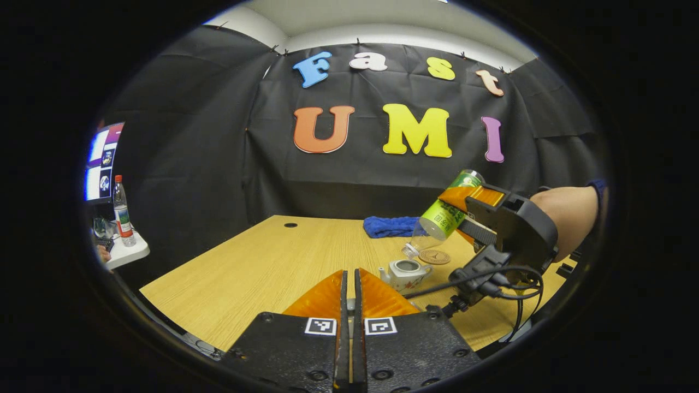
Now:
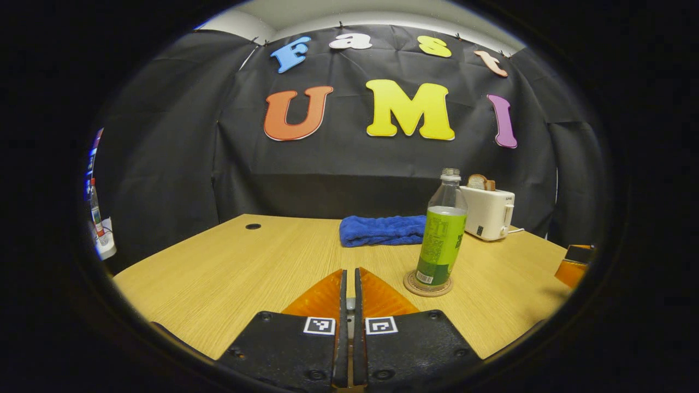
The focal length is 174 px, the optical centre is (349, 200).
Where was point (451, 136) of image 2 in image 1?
[449, 154]
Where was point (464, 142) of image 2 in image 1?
[459, 159]
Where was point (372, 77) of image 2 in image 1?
[388, 101]
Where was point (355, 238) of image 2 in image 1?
[380, 231]
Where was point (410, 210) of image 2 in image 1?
[416, 213]
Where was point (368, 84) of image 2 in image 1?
[384, 107]
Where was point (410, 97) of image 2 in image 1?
[418, 120]
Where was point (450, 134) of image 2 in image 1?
[448, 152]
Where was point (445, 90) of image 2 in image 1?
[447, 114]
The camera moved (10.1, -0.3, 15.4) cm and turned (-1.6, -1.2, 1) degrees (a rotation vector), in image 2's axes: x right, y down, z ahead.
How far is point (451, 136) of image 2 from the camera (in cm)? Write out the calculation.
In image 1: (449, 154)
Lens distortion: too large to triangulate
Estimated depth ≈ 53.7 cm
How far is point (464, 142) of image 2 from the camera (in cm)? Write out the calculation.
In image 1: (459, 159)
Lens distortion: too large to triangulate
Estimated depth ≈ 52.7 cm
